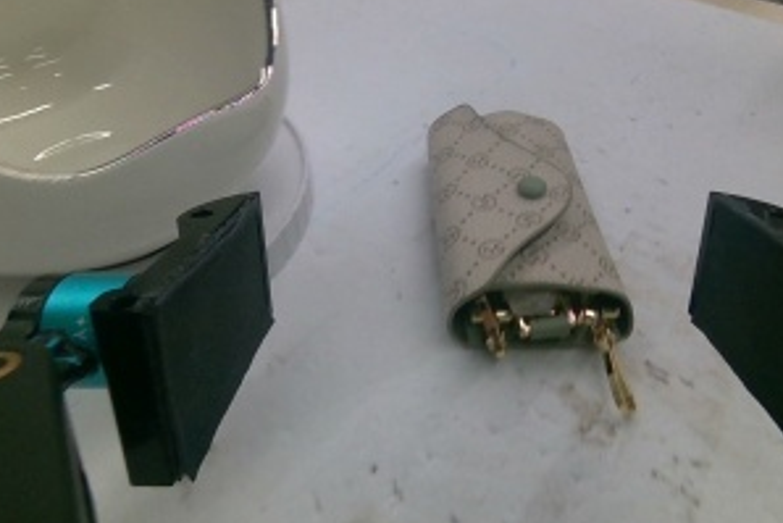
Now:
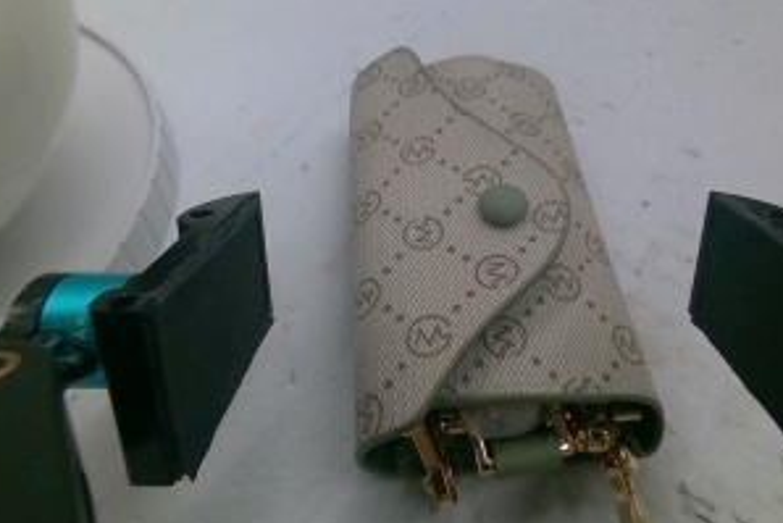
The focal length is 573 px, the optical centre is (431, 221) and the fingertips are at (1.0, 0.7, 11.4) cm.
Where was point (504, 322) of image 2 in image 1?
[533, 247]
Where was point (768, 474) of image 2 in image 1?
[704, 359]
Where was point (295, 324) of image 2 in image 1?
[398, 268]
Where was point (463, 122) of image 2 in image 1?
[506, 145]
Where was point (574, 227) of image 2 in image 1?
[575, 204]
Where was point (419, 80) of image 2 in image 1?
[475, 123]
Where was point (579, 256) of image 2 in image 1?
[578, 220]
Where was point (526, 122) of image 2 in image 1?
[545, 149]
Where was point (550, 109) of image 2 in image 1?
[560, 144]
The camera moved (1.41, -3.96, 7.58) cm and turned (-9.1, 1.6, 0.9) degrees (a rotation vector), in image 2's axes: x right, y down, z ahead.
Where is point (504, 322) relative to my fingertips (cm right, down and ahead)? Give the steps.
Match in image 1: (533, 247)
Lens distortion: small
Without the rotation = (533, 247) rotated by (9.1, -1.6, -0.9) degrees = (517, 154)
Shift in y = 154 - 322 = -168 px
Pixels from centre = 154 - 221 = -67 px
Depth = (focal length · move down - pixels from centre · move ahead) / shift = (573 · (-3.96) - (-67) · 7.58) / (-168) = (-2269.08 - (-507.86)) / (-168) = -1761.22 / (-168) = 10.5 cm
Right of the camera = (x - centre x) · depth / focal length = (504 - 431) · 10.5 / 573 = 1.3 cm
Down from the camera = (y - centre y) · depth / focal length = (322 - 221) · 10.5 / 573 = 1.9 cm
From the fingertips = (right, down, depth) - fingertips = (1.3, 1.9, 10.5) - (1.0, 0.7, 11.4) = (0.3, 1.2, -0.9) cm
Would the fingertips close on that exact spot? yes
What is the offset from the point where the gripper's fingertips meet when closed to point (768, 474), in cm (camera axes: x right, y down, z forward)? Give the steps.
Match in image 1: (704, 359)
Lens distortion: small
Without the rotation = (704, 359) rotated by (9.1, -1.6, -0.9) degrees = (680, 260)
Shift in y = 260 - 474 = -214 px
Pixels from centre = 260 - 221 = 39 px
Depth = (focal length · move down - pixels from centre · move ahead) / shift = (573 · (-3.96) - 39 · 7.58) / (-214) = (-2269.08 - 295.62) / (-214) = -2564.7 / (-214) = 12.0 cm
Right of the camera ≈ 7.2 cm
Down from the camera ≈ 5.4 cm
From the fingertips = (right, down, depth) - fingertips = (7.2, 5.4, 12.0) - (1.0, 0.7, 11.4) = (6.2, 4.7, 0.6) cm
Would the fingertips close on that exact spot? no
